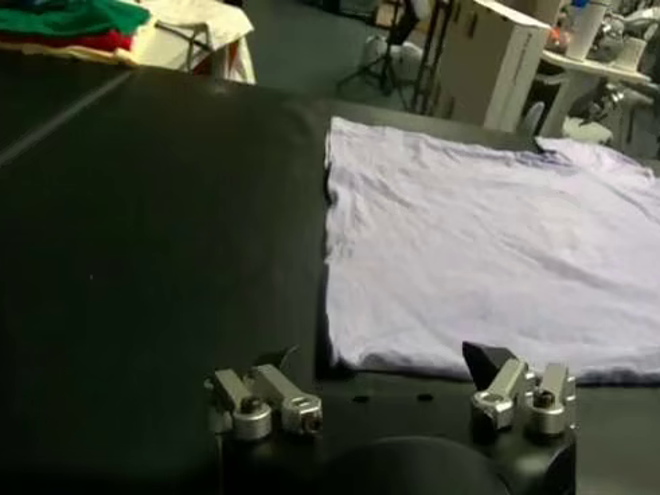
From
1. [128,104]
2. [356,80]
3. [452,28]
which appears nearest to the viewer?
[128,104]

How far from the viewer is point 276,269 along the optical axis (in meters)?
0.35

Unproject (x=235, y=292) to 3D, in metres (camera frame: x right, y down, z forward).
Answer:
(-0.066, 0.032, 0.323)

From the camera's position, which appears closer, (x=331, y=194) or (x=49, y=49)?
(x=331, y=194)

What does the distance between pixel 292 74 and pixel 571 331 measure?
3.46m

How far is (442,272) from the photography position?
0.37 metres

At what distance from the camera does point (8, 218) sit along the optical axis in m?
0.35

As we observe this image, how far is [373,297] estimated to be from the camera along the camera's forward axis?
33.5 centimetres

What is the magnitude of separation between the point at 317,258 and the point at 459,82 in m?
1.55

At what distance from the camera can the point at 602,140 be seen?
284.0 cm

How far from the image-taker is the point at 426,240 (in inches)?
16.11

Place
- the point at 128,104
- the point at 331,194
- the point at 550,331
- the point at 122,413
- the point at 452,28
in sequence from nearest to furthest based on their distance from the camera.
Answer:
the point at 122,413
the point at 550,331
the point at 331,194
the point at 128,104
the point at 452,28

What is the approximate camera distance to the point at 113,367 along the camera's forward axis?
10.18 inches

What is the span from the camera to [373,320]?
313mm

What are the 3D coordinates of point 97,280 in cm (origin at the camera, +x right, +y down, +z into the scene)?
(-15.8, 2.2, 31.3)

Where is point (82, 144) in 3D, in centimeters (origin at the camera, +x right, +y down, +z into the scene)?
(-24.7, -10.3, 46.1)

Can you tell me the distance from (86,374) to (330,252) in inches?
7.59

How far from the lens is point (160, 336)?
11.06 inches

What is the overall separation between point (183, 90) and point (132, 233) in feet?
1.07

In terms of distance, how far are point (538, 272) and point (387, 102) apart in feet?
10.28

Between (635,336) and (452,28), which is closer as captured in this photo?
(635,336)

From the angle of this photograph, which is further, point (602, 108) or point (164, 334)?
point (602, 108)

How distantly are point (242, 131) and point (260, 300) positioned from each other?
0.952ft
